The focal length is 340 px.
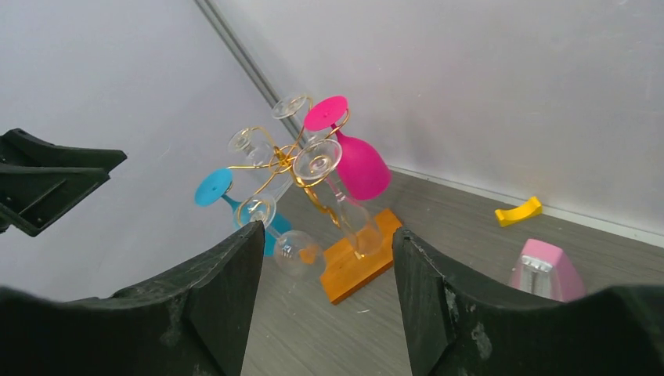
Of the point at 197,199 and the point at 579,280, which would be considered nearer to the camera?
the point at 197,199

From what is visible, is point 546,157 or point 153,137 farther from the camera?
point 153,137

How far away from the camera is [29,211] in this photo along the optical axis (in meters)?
0.32

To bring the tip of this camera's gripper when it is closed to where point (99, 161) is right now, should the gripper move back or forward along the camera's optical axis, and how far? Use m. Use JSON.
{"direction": "forward", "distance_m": 0.274}

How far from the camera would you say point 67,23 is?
0.63 m

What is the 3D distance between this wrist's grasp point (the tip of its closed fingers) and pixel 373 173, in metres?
0.42

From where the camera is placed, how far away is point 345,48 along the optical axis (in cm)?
64.9

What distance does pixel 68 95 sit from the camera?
654mm

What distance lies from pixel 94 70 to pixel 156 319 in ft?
2.64

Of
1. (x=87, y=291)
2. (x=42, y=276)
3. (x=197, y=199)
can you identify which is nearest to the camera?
(x=197, y=199)

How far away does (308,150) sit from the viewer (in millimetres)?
476

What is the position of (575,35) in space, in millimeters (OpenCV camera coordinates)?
(280, -178, 389)

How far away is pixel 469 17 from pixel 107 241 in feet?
2.79

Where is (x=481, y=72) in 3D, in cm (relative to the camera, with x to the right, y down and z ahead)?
(22.1, -17.5, 50.5)

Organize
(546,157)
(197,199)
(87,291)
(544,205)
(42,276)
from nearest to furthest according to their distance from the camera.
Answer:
1. (197,199)
2. (546,157)
3. (544,205)
4. (42,276)
5. (87,291)

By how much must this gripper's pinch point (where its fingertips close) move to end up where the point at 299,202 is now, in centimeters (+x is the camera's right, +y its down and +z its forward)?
(-9.3, 2.0, 79.3)

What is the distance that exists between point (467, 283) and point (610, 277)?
603 millimetres

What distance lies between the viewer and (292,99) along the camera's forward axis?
593 mm

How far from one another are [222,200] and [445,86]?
0.66 m

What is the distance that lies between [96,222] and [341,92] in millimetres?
622

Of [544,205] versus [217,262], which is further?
[544,205]

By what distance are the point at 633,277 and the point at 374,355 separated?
0.42m

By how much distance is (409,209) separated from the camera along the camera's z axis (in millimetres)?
765

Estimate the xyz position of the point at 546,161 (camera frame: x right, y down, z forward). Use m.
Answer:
(0.354, -0.046, 0.560)

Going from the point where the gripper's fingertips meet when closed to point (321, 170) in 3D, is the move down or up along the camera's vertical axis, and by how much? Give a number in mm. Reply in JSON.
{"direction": "up", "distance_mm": 41}

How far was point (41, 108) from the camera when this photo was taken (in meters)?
0.63

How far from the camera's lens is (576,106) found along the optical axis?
0.45 metres
